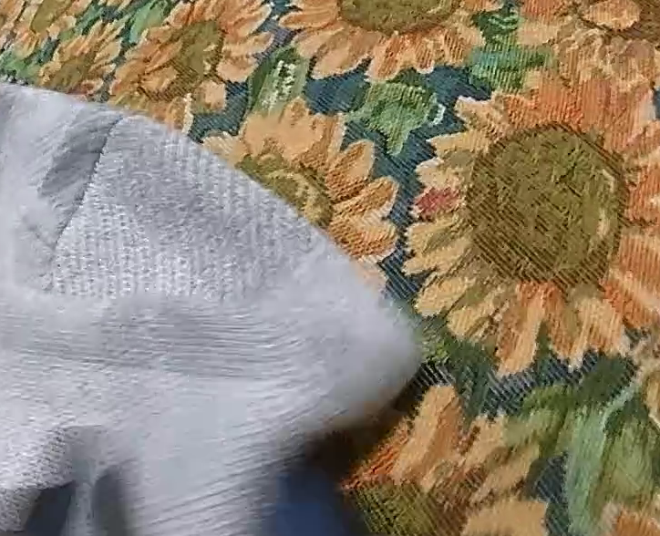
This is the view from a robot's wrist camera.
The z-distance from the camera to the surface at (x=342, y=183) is 146 mm.
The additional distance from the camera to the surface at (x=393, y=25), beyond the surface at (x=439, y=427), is 51 mm.
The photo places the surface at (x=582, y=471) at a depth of 94 mm.
